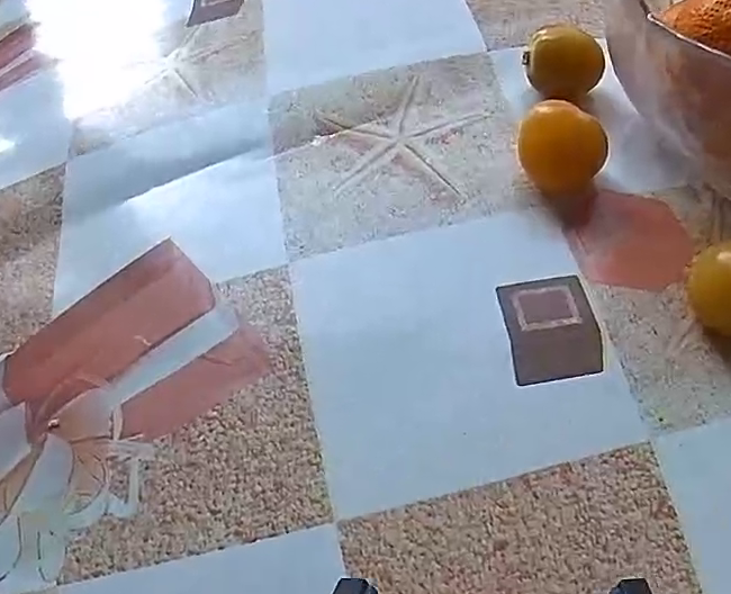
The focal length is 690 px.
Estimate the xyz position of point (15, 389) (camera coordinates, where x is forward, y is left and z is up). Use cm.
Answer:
(16.3, 9.2, -2.0)

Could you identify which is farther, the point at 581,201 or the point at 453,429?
the point at 581,201

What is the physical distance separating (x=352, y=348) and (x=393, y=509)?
1.47 inches

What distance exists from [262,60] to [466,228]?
0.317 ft

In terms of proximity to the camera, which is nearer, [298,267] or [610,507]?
[610,507]

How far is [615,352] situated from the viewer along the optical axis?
0.14 m

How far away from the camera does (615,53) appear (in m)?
0.16

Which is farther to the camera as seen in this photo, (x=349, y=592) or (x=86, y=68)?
(x=86, y=68)

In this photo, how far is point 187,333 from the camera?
0.530ft

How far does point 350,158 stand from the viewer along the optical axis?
0.18 meters

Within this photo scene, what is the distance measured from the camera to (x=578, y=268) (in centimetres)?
15.4

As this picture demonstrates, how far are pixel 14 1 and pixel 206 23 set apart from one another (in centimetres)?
13.3

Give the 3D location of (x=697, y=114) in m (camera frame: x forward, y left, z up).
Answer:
(0.133, -0.068, 0.042)

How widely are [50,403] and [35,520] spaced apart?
0.03 metres

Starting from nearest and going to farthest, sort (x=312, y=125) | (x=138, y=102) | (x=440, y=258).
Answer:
(x=440, y=258)
(x=312, y=125)
(x=138, y=102)

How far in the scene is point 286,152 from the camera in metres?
0.19

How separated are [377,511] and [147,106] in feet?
0.49

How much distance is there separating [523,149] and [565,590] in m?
0.10

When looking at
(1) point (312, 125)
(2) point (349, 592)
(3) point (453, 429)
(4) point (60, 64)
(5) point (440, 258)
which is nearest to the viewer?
(2) point (349, 592)

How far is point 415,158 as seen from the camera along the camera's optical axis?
17.9cm

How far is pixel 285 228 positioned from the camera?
173 millimetres

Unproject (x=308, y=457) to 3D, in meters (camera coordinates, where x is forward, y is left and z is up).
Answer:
(0.140, 0.012, -0.032)

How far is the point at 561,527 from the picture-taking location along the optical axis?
123 mm
